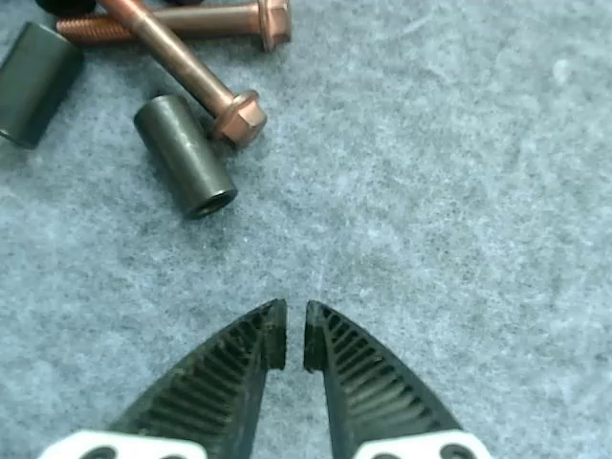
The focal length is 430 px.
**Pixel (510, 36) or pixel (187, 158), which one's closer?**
It looks like pixel (187, 158) is nearer.

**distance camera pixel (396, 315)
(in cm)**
I'd say 13.8 cm.

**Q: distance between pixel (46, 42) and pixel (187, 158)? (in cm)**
~5.5 cm

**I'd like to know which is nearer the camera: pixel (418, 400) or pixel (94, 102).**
Pixel (418, 400) sits closer.

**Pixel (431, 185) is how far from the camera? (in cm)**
Its depth is about 14.4 cm.

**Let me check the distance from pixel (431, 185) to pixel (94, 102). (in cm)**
About 11.3 cm, straight-line.

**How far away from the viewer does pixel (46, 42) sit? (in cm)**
The camera is 12.7 cm from pixel (46, 42).

